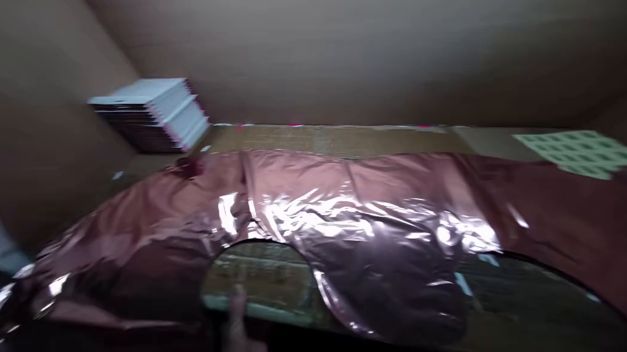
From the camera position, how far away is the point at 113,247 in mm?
280

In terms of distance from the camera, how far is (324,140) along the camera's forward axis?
0.543 m

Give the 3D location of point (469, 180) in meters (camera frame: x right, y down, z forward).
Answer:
(0.308, 0.009, 0.461)

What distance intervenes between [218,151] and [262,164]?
0.149 metres

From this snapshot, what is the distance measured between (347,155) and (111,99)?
0.567 metres

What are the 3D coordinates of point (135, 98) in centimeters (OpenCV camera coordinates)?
(-38.3, -22.4, 33.4)

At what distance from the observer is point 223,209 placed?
1.161 ft

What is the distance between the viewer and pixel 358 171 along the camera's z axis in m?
0.457

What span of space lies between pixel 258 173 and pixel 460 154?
0.476m

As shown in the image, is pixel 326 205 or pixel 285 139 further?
pixel 285 139

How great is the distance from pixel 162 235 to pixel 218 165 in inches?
8.85

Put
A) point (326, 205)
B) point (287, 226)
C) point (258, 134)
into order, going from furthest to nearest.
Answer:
point (258, 134), point (326, 205), point (287, 226)

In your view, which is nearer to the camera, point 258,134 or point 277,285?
point 277,285

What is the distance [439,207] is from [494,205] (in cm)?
9.4

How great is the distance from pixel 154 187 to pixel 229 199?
0.637 ft

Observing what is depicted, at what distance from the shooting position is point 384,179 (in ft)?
1.457

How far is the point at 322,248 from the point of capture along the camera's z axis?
0.323 m

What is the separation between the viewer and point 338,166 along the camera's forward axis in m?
0.464

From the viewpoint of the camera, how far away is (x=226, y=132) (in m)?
0.564

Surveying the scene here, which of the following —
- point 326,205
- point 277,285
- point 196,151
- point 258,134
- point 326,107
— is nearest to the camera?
point 277,285

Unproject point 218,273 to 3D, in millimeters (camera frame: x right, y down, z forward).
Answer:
(-145, 200, 281)

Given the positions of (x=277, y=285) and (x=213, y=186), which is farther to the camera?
(x=213, y=186)

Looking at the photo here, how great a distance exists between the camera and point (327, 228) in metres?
0.349
